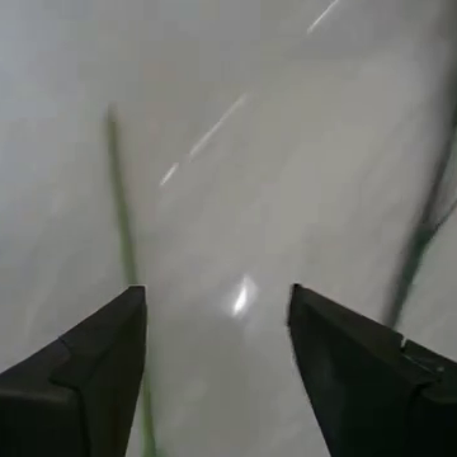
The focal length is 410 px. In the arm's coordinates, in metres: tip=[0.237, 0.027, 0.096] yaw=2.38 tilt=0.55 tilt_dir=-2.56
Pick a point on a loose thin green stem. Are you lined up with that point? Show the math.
Loose thin green stem: at (125, 241)
Spot straight below the gripper: (175, 307)
Error right in the picture ≈ -0.026 m
Error up in the picture ≈ 0.033 m
Picture right, in the arm's axes = (cos(yaw), sin(yaw)) = (cos(2.38), sin(2.38)) = (-0.724, 0.690)
Picture up, in the arm's axes = (-sin(yaw), cos(yaw)) = (-0.690, -0.724)
Move = error right × picture right + error up × picture up = -0.026 × (-0.724, 0.690) + 0.033 × (-0.690, -0.724) = (-0.004, -0.042) m
Goal = tip + move = (0.237, 0.027) + (-0.004, -0.042) = (0.233, -0.015) m
Length of the move = √((-0.004)² + (-0.042)²) = 0.042 m
Lined up (within 0.02 m)? 0.042 ≥ 0.02, so no
